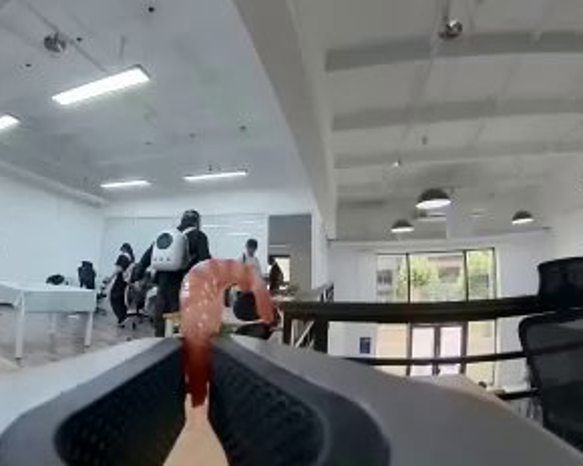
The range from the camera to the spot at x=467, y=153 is 5965 mm.
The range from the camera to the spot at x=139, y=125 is 4909 mm.
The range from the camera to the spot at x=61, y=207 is 5386 mm.
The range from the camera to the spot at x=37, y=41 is 2342 mm.
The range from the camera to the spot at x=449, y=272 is 7244 mm.
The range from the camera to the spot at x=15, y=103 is 3445 mm.
